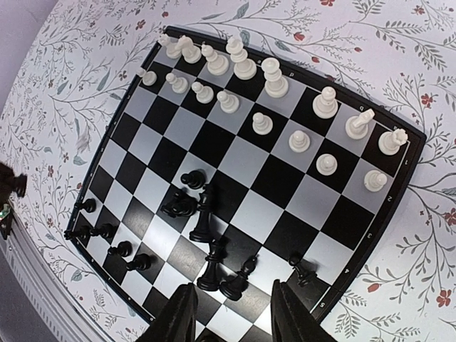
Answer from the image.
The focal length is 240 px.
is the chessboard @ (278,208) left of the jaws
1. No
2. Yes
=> 1
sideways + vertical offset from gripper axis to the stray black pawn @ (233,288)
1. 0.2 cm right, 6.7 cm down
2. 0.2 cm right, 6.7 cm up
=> 1
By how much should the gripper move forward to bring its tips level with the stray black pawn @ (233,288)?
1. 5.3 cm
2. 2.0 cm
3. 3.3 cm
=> 1
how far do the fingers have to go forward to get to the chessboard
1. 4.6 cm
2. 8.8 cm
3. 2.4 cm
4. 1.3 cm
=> 2
